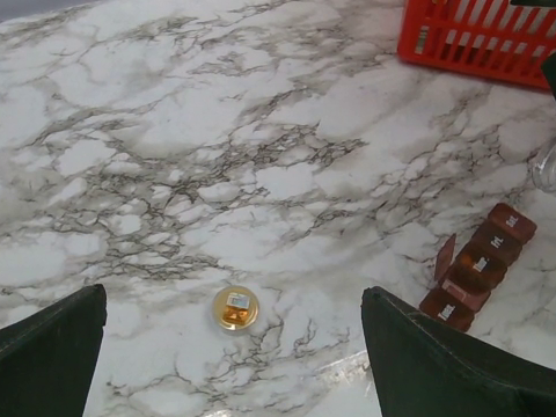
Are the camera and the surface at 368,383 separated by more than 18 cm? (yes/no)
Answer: Yes
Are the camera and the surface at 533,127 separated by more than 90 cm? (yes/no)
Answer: No
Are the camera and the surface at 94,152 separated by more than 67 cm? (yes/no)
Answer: No
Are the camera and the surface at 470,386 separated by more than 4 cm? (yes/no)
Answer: Yes
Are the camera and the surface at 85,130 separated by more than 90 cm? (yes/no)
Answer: No
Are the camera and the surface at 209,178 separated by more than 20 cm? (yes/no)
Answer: Yes
